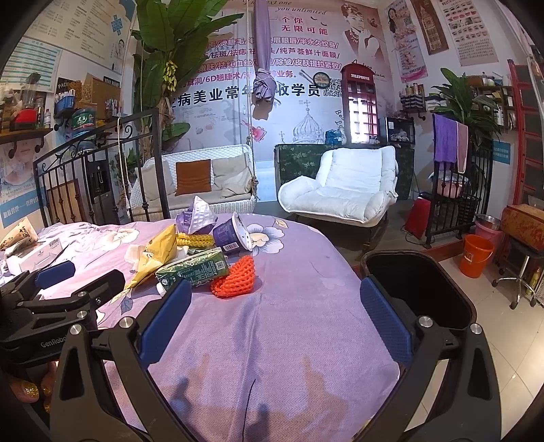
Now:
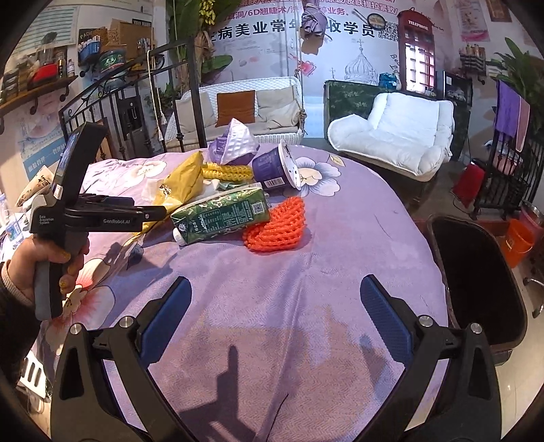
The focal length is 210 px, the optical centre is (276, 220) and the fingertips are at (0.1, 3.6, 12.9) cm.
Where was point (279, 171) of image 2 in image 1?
[234, 237]
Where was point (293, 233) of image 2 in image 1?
[247, 281]
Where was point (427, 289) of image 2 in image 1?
[352, 305]
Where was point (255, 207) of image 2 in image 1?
[218, 264]
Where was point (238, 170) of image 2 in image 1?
[202, 238]
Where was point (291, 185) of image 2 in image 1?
[244, 247]
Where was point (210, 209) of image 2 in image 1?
[185, 267]
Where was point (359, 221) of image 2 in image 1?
[298, 268]
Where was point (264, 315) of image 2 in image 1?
[232, 332]
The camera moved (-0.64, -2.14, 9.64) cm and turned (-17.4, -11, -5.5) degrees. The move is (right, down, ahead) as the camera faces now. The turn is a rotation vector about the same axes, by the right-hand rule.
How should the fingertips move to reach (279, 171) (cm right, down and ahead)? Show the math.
Match in image 1: (234, 237)
Lens distortion: small
Corrected for the turn = (234, 237) rotated by (17.4, 11, 5.5) degrees = (276, 170)
Disparity in x = 276 - 279 = -3 px, too small to triangulate
Depth by eye ≈ 32.4 cm
Right of the camera ≈ 0.6 cm
Down from the camera ≈ -7.7 cm
Offset = (right, down, depth) - fingertips = (0.6, -7.7, 32.4) - (0.1, 3.6, 12.9) = (0.5, -11.3, 19.5) cm
Would the fingertips close on that exact spot? no
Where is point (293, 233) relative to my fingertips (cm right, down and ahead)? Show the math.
Match in image 1: (247, 281)
Lens distortion: too large to triangulate
Depth by eye ≈ 24.5 cm
Right of the camera = (x - centre x) × depth / focal length = (293 - 276) × 24.5 / 210 = 2.0 cm
Down from the camera = (y - centre y) × depth / focal length = (233 - 220) × 24.5 / 210 = 1.5 cm
Offset = (right, down, depth) - fingertips = (2.0, 1.5, 24.5) - (0.1, 3.6, 12.9) = (1.9, -2.1, 11.6) cm
Would the fingertips close on that exact spot? no
